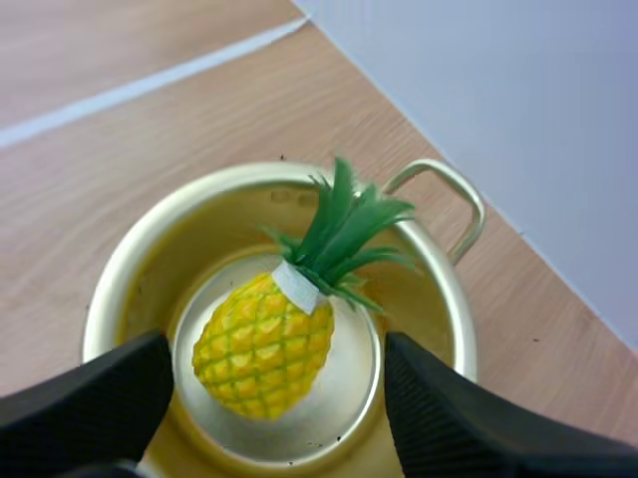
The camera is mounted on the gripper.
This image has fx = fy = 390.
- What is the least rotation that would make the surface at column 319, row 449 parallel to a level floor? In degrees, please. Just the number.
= 3
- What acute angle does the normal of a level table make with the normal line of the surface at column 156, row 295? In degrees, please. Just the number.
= 86
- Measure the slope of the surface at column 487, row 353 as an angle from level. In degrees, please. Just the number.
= 0
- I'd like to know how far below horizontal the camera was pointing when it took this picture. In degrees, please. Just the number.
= 62
